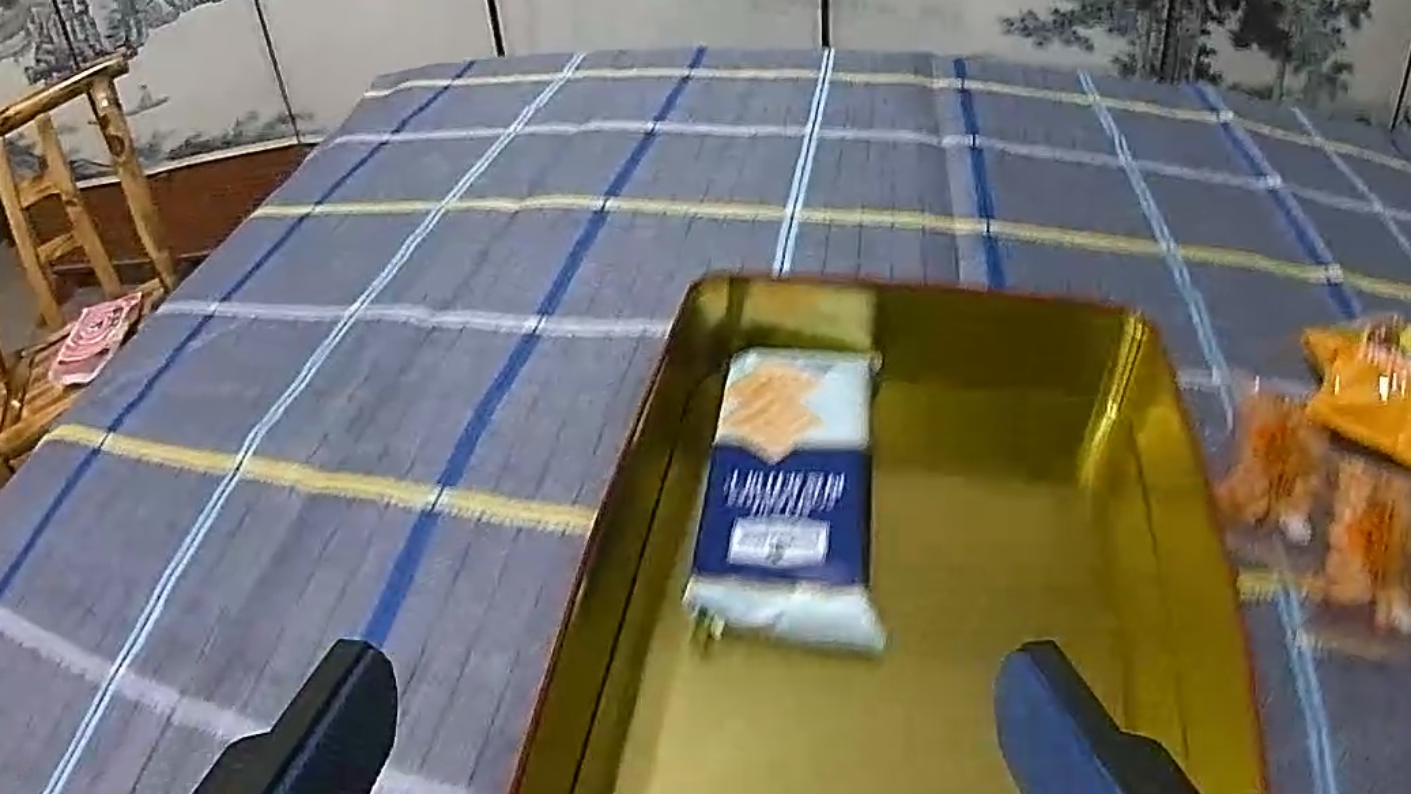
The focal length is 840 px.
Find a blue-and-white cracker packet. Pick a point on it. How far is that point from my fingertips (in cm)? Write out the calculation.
Where the fingertips would meet: pixel (695, 640), depth ≈ 13.1 cm
Blue-and-white cracker packet: pixel (781, 544), depth ≈ 25.5 cm
Ahead = object depth − fingertip depth = 25.5 − 13.1 = 12.4 cm
Right of the fingertips ≈ 2.6 cm
Down from the fingertips ≈ 0.3 cm
Total distance = √(ahead² + right² + down²) = √(12.4² + 2.6² + 0.3²) = 12.7 cm
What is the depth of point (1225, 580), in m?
0.192
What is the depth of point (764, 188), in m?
0.456
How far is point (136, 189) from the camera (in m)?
0.986
